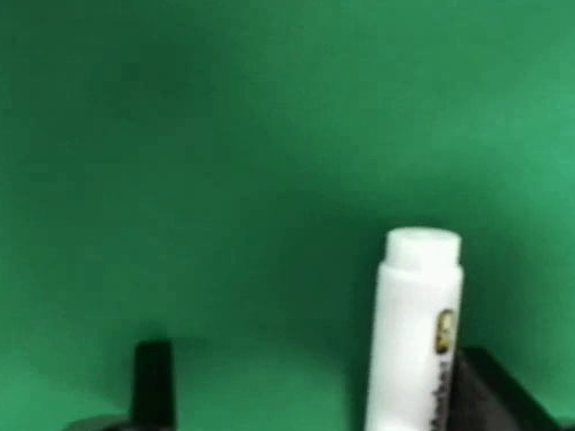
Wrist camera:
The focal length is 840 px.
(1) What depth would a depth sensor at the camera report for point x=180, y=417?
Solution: 17.6 cm
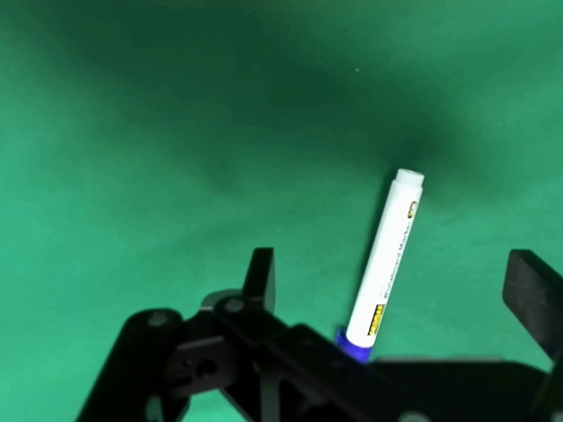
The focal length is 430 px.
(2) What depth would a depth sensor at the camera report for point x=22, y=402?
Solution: 26.7 cm
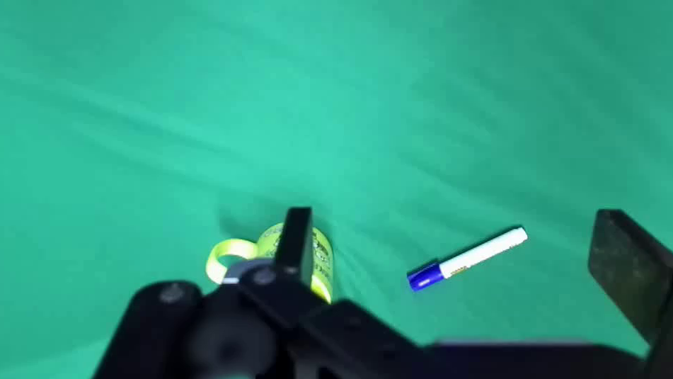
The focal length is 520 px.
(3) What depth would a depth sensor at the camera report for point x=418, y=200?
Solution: 53.5 cm
